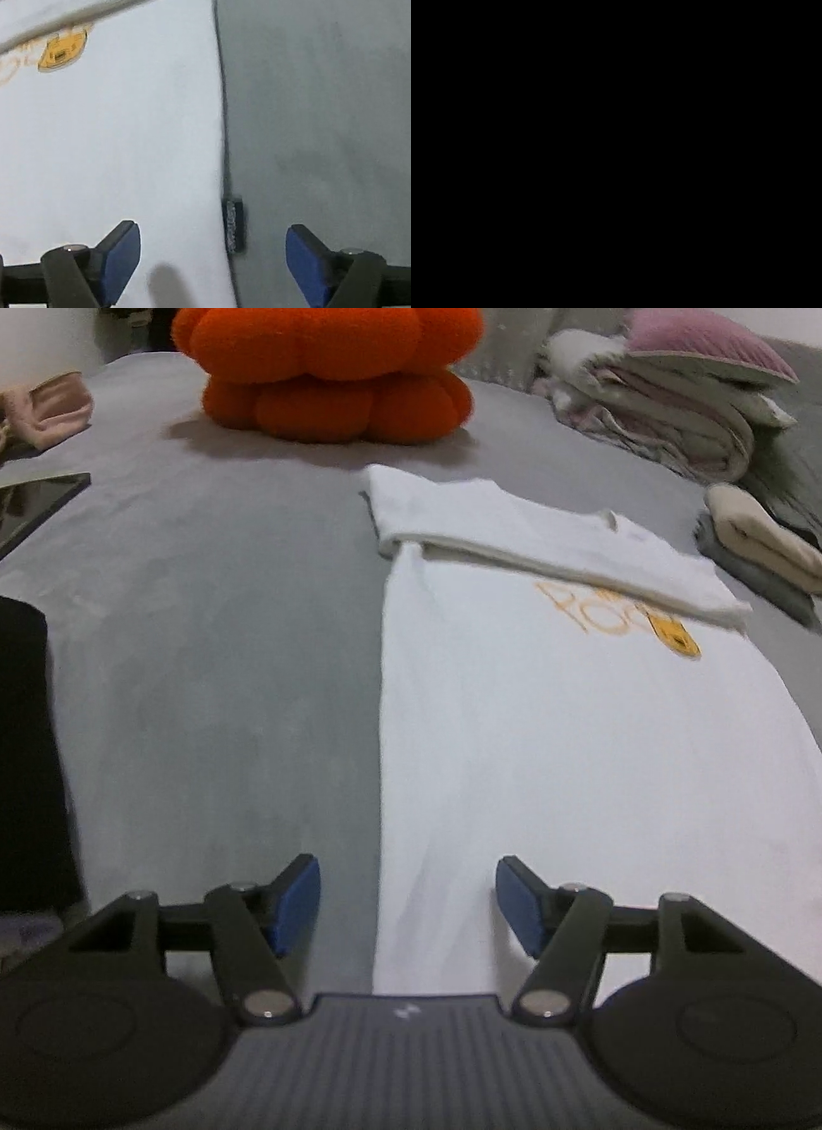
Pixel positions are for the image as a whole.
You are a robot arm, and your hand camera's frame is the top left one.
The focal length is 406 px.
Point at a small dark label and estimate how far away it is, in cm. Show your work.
Location: (234, 224)
Edges: (232, 197), (238, 254)
Size in pixels = sqrt((238 - 232)^2 + (254 - 197)^2) = 57 px
True size: about 2.7 cm
Distance from the camera = focal length * true size / size in pixels = 406 * 2.7 / 57 = 19.2 cm
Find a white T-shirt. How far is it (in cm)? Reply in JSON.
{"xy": [68, 121], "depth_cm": 25.8}
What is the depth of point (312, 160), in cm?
19.0
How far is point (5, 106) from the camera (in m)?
0.298
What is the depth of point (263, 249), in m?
0.171
